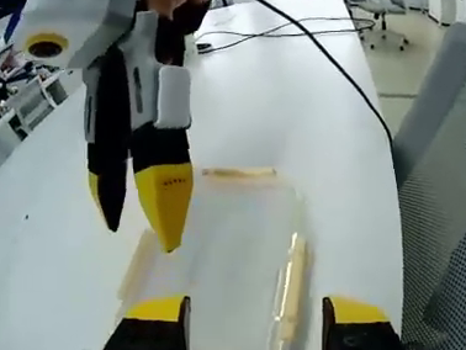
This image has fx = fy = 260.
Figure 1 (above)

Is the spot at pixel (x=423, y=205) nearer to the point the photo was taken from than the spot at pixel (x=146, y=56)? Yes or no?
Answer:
No
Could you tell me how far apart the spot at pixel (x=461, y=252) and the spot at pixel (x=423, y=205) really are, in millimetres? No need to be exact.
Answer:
85 mm
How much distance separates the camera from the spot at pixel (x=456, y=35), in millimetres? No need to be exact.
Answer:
149 mm
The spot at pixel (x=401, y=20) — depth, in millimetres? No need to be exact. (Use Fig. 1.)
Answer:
3237 mm
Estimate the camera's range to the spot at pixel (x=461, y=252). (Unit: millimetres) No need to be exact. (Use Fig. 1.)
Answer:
145 mm
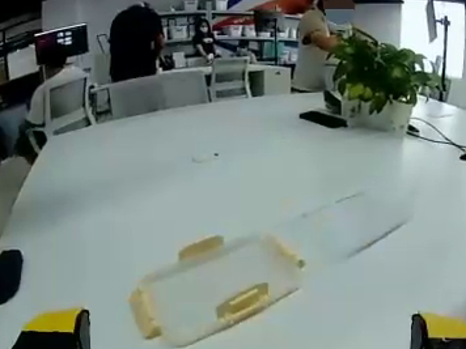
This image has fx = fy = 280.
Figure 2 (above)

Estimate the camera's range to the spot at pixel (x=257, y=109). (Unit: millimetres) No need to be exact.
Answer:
1071 mm
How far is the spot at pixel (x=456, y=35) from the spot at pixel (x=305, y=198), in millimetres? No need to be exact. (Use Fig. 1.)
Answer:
234 mm
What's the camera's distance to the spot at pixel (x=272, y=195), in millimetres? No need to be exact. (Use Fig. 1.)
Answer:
273 mm
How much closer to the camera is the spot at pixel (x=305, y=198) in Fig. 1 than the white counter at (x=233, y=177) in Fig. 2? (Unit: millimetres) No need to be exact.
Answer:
288 mm
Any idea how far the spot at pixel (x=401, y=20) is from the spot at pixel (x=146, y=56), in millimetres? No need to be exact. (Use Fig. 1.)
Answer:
5022 mm
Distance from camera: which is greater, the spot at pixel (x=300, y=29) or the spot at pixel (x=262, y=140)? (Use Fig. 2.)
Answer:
The spot at pixel (x=300, y=29)
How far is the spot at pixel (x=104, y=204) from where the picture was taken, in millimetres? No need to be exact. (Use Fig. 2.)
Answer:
470 mm
